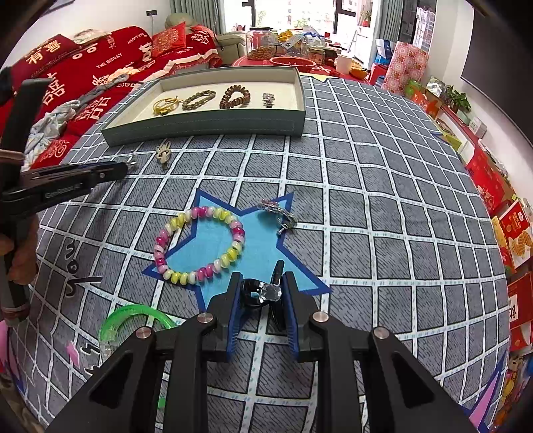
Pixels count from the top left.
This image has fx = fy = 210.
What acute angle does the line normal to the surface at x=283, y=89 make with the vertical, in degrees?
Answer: ~1 deg
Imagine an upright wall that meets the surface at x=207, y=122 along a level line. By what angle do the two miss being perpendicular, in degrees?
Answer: ~87 deg
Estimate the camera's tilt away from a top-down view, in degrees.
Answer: ~34 deg
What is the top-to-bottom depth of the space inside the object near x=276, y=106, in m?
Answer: ~0.030 m
